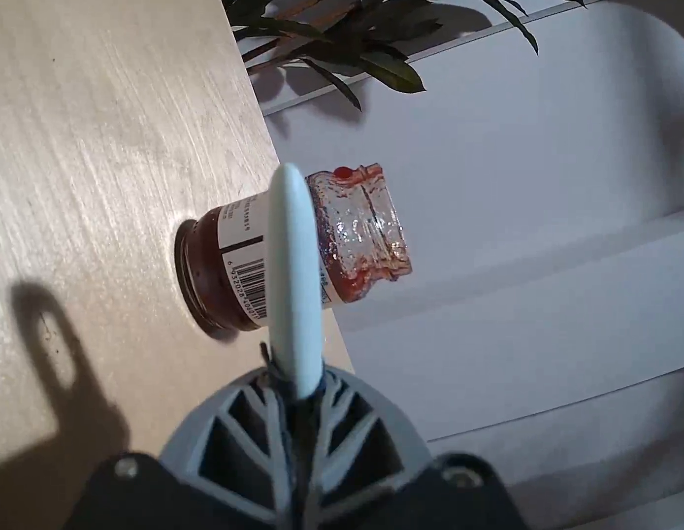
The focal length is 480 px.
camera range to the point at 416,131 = 1.7 metres.
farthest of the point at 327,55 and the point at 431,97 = The point at 431,97.
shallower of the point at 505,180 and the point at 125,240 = The point at 125,240.
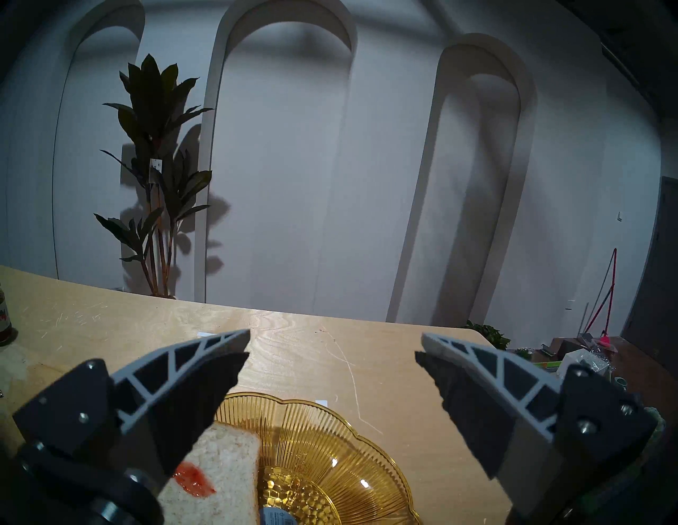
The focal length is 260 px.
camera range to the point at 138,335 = 0.3 metres.
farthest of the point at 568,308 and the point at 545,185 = The point at 568,308.
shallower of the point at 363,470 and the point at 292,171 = The point at 363,470.
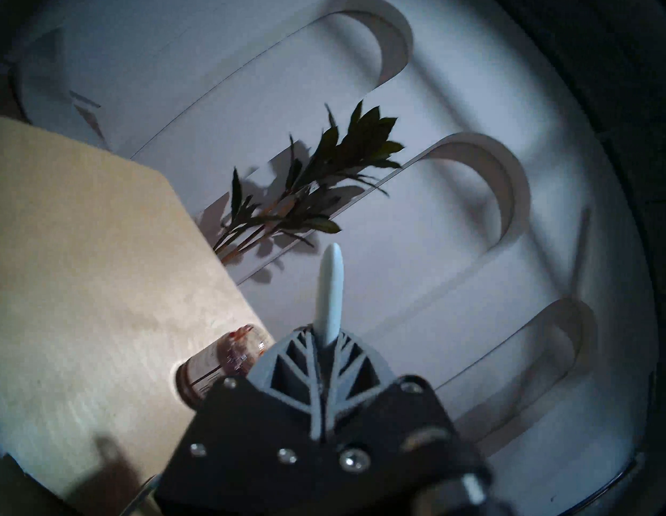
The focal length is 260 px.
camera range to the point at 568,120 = 1.5 metres.
